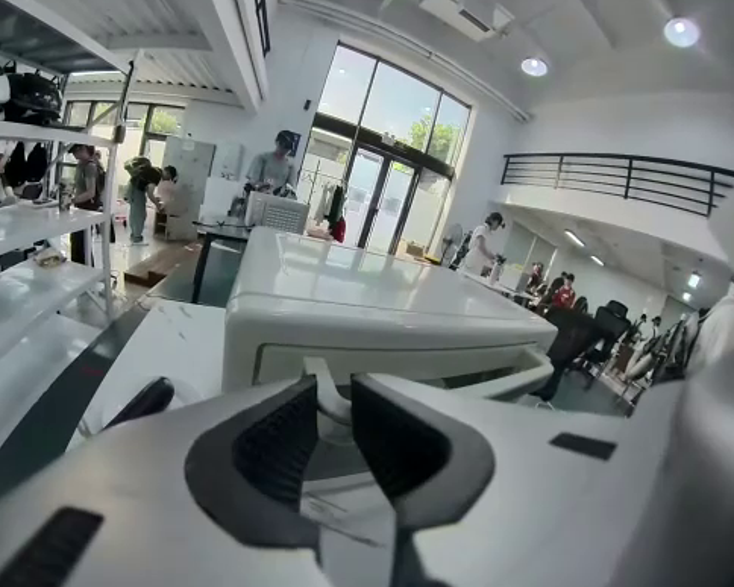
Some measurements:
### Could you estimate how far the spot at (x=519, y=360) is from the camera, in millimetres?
249

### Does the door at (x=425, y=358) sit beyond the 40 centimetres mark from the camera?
No

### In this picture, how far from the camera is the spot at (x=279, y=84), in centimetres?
294.8

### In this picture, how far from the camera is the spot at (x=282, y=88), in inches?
118.3

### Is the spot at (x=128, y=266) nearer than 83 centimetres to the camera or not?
No

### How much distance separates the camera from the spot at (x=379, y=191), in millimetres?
4767

